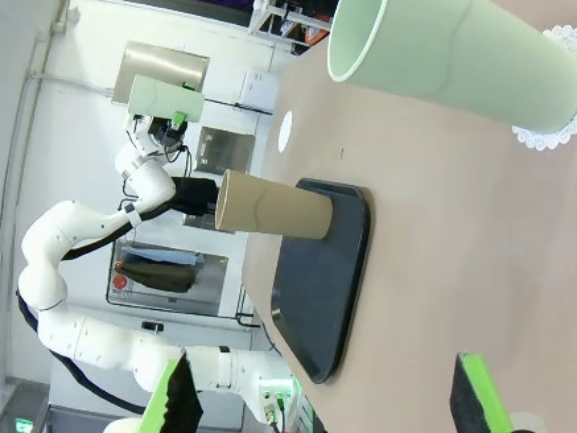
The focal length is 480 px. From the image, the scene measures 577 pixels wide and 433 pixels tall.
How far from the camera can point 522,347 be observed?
11.49 inches

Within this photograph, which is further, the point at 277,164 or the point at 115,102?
the point at 115,102

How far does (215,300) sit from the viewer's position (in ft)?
15.080

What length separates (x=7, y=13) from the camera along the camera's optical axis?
2941 mm

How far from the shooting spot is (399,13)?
0.725 feet

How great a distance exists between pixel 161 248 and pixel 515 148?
4318 mm

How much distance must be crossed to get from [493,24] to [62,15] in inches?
191.29

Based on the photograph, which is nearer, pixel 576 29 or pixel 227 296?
pixel 576 29

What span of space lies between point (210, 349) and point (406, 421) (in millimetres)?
769

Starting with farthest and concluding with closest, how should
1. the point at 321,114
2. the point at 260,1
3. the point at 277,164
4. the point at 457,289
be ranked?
the point at 260,1 → the point at 277,164 → the point at 321,114 → the point at 457,289

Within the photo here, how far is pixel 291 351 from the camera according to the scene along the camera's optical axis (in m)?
0.760

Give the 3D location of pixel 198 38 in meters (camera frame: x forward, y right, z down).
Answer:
(4.385, -0.881, -1.718)

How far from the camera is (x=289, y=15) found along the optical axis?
3133mm

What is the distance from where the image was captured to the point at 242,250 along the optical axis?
4.603 meters

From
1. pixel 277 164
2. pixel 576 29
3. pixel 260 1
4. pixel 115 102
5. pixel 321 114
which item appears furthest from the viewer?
pixel 115 102

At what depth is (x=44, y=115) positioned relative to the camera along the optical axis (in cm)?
407.2

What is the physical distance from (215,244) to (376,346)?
13.537 ft

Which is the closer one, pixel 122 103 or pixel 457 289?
pixel 457 289

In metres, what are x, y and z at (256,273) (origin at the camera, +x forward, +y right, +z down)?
(1.112, -0.075, 0.134)

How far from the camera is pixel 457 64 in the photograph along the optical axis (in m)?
0.245

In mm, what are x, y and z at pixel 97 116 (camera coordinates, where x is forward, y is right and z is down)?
(4186, -1792, -935)

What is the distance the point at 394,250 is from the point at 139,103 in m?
0.693

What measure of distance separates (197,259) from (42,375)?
1.974m
